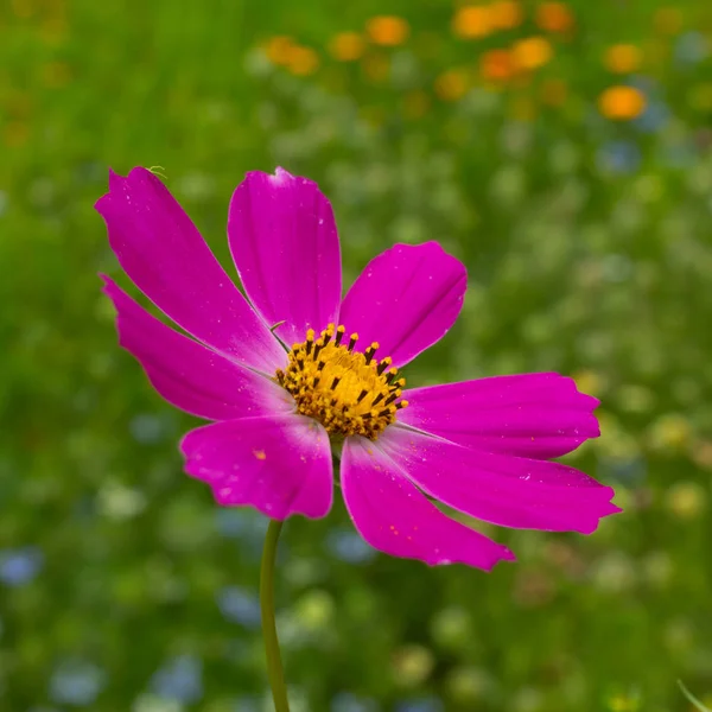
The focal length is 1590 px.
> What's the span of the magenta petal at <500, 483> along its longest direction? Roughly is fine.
3 centimetres
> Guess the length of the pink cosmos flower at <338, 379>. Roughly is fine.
7 centimetres
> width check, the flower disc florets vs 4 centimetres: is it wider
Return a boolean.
false
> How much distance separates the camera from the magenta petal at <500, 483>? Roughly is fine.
19 centimetres
